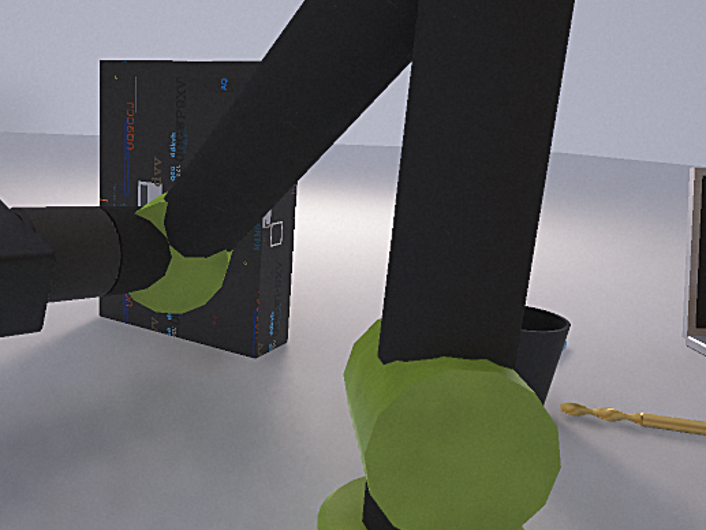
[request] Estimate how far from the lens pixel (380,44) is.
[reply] 12.5 inches
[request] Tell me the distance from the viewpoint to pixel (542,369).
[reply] 21.3 inches
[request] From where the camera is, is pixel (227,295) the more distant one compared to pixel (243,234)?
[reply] yes
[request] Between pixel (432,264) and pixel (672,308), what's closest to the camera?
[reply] pixel (432,264)
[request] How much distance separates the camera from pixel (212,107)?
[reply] 23.7 inches
